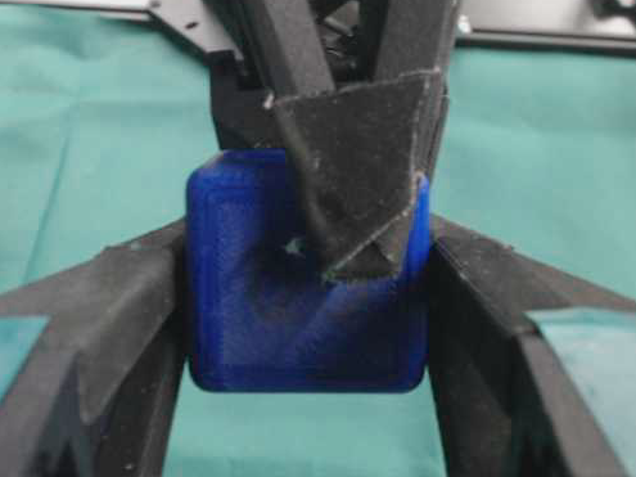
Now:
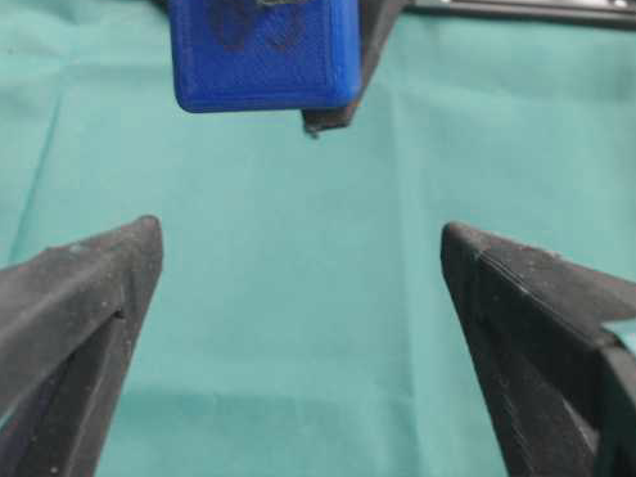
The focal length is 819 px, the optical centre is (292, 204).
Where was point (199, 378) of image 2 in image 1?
[212, 440]
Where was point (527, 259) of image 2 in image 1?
on the gripper
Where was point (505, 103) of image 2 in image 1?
[529, 139]
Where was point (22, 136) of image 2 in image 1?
[29, 179]
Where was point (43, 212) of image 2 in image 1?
[49, 261]
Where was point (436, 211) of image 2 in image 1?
hidden
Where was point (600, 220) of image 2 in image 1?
[631, 265]
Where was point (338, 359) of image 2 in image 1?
[357, 418]
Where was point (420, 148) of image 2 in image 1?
[441, 188]
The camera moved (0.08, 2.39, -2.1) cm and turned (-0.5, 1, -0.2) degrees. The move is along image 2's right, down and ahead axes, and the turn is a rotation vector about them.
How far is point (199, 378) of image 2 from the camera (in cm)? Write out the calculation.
In image 1: (212, 440)
Lens distortion: small
With the camera's turn undone = (212, 440) rotated by (0.5, -1, 0.2) degrees = (197, 432)
Shift in y = 432 - 378 = 54 px
Pixels from centre = 432 - 204 = 228 px
Depth = (focal length * move down - pixels from centre * move ahead) / shift = (819 * 2.39 - 228 * (-2.1)) / 54 = (1957.41 - (-478.8)) / 54 = 2436.21 / 54 = 45.1 cm
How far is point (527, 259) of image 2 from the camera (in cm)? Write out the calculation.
In image 1: it moves with the camera, so can't triangulate
Estimated depth: about 13.3 cm
